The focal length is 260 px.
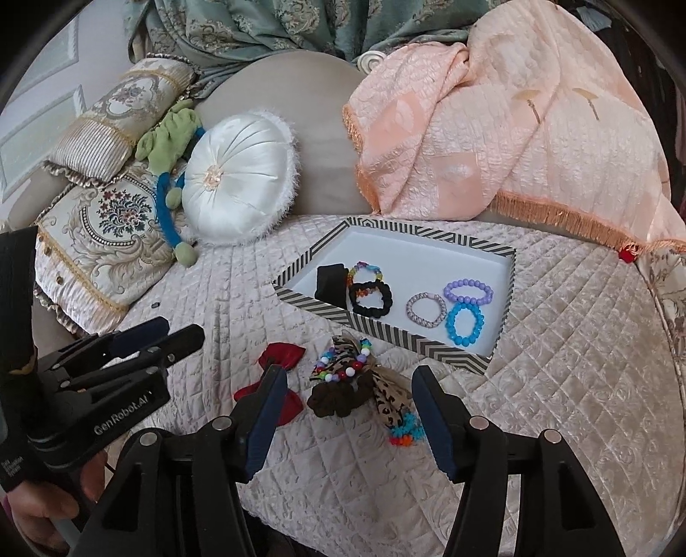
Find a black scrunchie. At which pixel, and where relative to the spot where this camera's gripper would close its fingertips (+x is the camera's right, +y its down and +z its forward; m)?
[370, 297], offset (0.036, -0.046, 0.256)

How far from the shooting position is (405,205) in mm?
551

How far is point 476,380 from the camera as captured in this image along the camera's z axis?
25.9 centimetres

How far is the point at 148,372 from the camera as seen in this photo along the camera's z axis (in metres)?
0.098

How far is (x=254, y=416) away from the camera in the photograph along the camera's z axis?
0.080 meters

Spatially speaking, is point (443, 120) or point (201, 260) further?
point (201, 260)

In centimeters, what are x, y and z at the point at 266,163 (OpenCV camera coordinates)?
(-18.0, -32.4, 53.0)

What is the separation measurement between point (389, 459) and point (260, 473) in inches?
5.60

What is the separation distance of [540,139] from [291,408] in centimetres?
61.1

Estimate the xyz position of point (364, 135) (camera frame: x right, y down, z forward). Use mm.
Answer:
(44, -378, 506)

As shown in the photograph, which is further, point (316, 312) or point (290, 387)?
point (316, 312)

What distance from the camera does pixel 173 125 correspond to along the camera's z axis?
0.603 metres

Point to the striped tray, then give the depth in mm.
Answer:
[386, 338], 319 mm

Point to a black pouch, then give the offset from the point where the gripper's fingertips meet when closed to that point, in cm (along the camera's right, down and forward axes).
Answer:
(330,282), offset (-2.2, -6.7, 24.0)

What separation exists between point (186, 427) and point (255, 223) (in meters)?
0.466

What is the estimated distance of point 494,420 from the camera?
0.218 m

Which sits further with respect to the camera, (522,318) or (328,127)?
(328,127)

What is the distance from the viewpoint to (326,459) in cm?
23.0

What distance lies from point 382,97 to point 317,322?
1.659 feet

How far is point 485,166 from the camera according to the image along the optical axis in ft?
1.331
